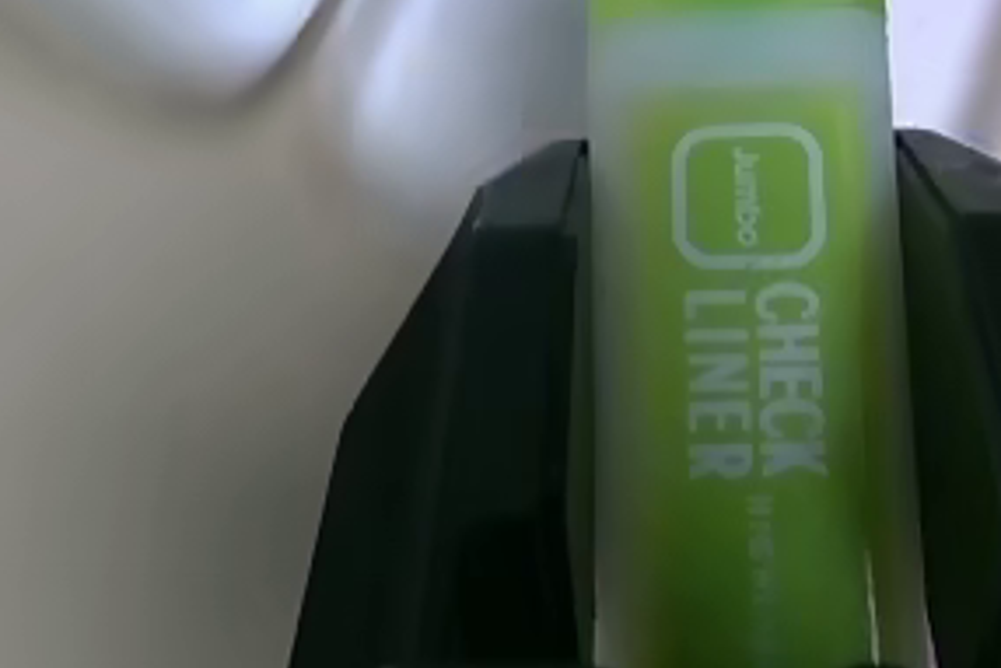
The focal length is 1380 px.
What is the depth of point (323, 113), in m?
0.183
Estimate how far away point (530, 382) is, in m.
0.087
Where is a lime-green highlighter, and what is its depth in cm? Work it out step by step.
Position in the image: (754, 435)
Edge pixels: (594, 206), (895, 202)
Size in pixels = sqrt((895 - 594)**2 + (206 - 202)**2) = 301 px
Physical size ~ 2.3 cm
Depth = focal length * physical size / size in pixels = 1380 * 2.3 / 301 = 10.5 cm
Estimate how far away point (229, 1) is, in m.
0.167
